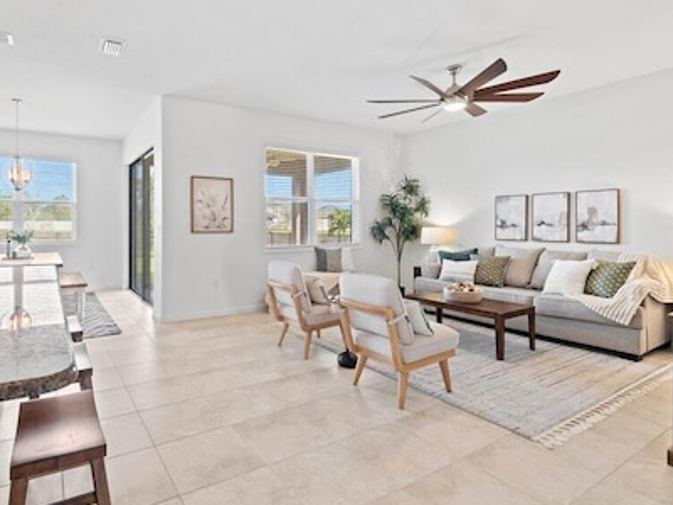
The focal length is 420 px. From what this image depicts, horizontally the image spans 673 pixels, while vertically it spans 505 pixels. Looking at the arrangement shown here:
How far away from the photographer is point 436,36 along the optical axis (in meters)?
3.85

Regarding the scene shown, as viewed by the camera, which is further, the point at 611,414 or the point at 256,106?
the point at 256,106

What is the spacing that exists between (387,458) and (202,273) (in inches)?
146

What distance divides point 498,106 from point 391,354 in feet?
15.4

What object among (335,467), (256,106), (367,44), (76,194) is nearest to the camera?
(335,467)

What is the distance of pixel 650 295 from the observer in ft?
15.0

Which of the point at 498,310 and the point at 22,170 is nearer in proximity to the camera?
the point at 498,310

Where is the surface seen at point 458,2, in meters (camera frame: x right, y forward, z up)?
(0.89, 3.27, 1.93)

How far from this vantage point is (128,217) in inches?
284

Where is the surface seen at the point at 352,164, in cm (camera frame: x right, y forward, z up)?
(20, 731, 157)

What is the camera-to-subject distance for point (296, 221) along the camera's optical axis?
6.65 metres

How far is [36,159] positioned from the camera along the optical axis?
6.35 meters

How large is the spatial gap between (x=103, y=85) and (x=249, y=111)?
2039 mm

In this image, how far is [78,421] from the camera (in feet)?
4.48

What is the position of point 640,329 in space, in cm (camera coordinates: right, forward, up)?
(267, 441, -66)

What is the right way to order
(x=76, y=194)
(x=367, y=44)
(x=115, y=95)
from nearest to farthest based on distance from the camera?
1. (x=367, y=44)
2. (x=115, y=95)
3. (x=76, y=194)

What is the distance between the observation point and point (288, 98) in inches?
214

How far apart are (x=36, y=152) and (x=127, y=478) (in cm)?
665

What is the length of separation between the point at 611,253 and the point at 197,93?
17.3ft

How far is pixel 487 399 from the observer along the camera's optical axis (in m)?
3.29

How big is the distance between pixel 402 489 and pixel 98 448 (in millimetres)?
1517

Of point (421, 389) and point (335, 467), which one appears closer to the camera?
point (335, 467)

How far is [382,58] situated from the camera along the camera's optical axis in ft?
14.0
